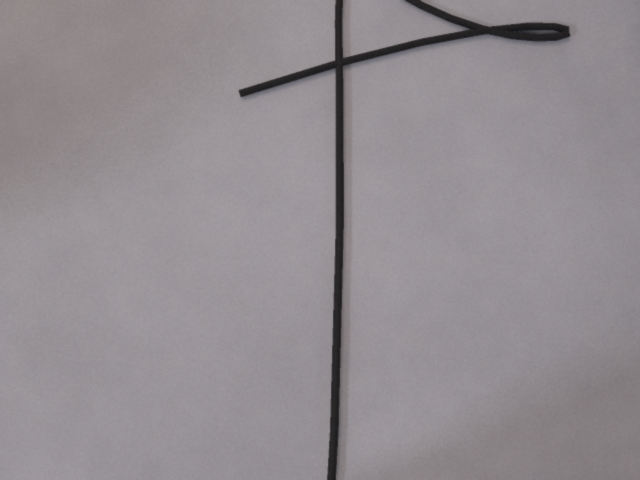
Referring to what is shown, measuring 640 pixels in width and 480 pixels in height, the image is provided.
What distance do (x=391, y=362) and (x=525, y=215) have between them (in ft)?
0.251

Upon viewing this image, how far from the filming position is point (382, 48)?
31.9 cm

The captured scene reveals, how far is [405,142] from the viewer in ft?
1.023

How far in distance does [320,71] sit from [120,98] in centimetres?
7.8

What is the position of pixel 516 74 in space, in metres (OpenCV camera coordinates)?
(0.078, -0.066, 0.321)

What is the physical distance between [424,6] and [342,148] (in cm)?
7.0

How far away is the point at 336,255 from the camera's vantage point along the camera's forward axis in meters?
0.296

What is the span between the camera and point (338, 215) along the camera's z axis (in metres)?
0.300

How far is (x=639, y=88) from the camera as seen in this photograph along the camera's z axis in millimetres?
322

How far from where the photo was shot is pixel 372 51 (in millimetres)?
318

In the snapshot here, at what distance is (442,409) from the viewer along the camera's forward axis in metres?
0.286

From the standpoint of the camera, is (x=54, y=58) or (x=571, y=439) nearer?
(x=571, y=439)

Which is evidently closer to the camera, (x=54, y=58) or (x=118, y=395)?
(x=118, y=395)

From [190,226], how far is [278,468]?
93 mm

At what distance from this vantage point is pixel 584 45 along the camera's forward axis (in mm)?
326

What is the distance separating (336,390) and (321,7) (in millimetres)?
153

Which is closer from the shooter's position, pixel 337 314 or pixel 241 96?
pixel 337 314

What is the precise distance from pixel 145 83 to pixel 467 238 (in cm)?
13.8

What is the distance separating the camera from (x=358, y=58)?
317 mm

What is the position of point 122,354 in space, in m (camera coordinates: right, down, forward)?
(-0.070, 0.041, 0.287)

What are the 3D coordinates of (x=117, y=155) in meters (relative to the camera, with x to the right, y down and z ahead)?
(-0.077, -0.032, 0.306)
